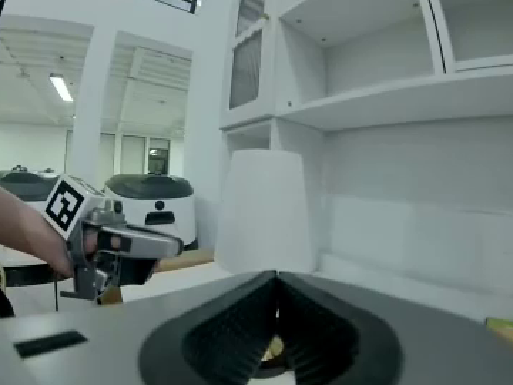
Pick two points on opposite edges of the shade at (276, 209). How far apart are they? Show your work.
Real size ≈ 12.7 cm
Opposite edges: (221, 211), (308, 209)
Size in pixels = √((308 - 221)² + (211 - 209)²) = 87 px
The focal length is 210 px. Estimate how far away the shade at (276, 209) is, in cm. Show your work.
Distance from the camera = focal length × real size / size in pixels = 210 × 12.7 / 87 = 30.7 cm
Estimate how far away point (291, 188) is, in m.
0.302
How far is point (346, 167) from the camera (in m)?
0.684
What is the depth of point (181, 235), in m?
1.130
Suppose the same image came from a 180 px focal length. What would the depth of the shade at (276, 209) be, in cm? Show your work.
Distance from the camera = focal length × real size / size in pixels = 180 × 12.7 / 87 = 26.3 cm
